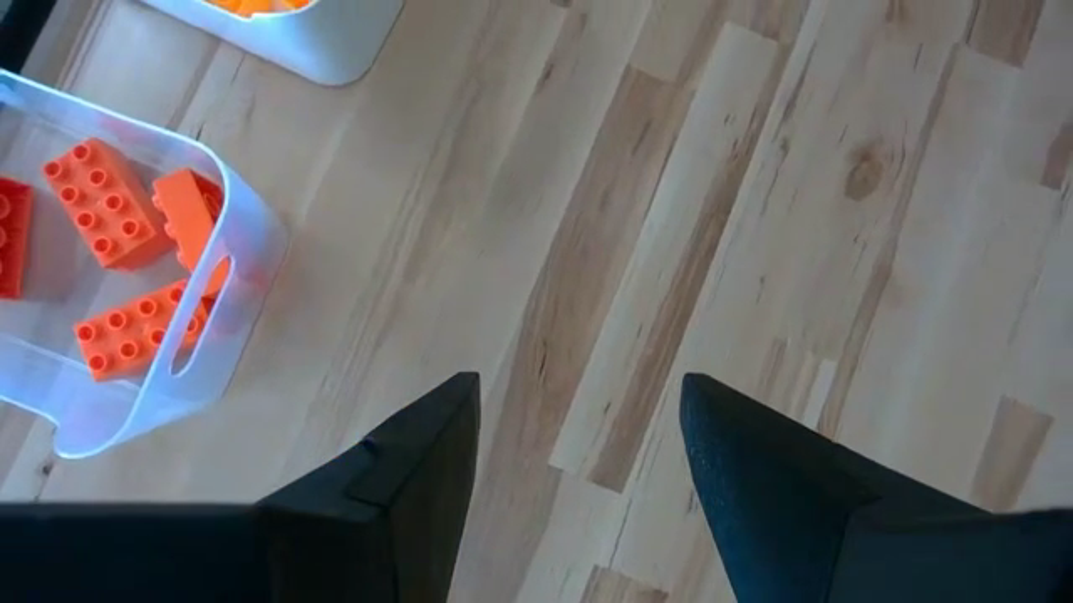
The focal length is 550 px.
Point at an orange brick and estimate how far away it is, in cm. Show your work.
Pixel: (91, 176)
Opposite edges: (75, 227), (141, 187)
Size in pixels = √((141 − 75)² + (227 − 187)²) = 77 px
Real size ≈ 3.7 cm
Distance from the camera = focal length × real size / size in pixels = 550 × 3.7 / 77 = 26.4 cm
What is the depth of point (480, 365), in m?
0.292
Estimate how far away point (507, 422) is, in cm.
29.0
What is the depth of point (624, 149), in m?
0.307
